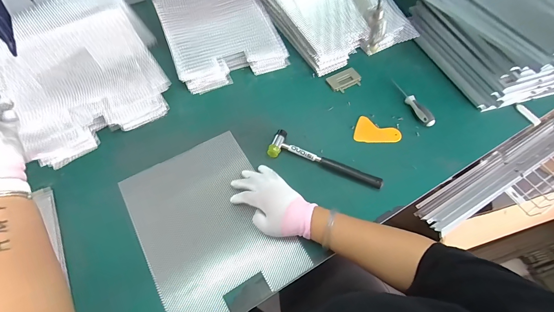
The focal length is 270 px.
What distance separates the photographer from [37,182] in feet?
1.747

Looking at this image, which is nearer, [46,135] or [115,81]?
[46,135]

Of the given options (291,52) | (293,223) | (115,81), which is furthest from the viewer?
(291,52)

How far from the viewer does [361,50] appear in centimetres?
74.7

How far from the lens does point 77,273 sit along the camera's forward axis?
18.70 inches

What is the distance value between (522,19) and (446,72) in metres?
0.203

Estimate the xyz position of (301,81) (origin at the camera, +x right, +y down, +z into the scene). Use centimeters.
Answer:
(6.2, -19.3, 70.7)

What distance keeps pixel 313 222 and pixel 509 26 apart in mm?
560

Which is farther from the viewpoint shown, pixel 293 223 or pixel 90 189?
pixel 90 189

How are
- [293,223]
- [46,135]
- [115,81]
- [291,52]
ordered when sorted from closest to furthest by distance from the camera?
[293,223] → [46,135] → [115,81] → [291,52]

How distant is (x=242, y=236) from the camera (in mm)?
520

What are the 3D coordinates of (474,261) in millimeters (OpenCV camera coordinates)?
(252, 135, 350)

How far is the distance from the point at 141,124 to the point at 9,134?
9.21 inches

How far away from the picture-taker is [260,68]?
26.96 inches

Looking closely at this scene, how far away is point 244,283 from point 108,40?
628mm

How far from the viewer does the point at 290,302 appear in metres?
0.674

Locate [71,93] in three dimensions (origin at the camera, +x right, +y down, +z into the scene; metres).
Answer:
(-0.430, -0.130, 0.573)

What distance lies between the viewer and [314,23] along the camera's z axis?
2.232ft

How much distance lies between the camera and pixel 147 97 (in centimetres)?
59.6

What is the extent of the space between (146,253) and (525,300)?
525 millimetres

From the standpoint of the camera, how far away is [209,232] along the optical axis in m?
0.531

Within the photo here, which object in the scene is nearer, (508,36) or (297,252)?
(297,252)

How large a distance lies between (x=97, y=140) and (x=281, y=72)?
455mm
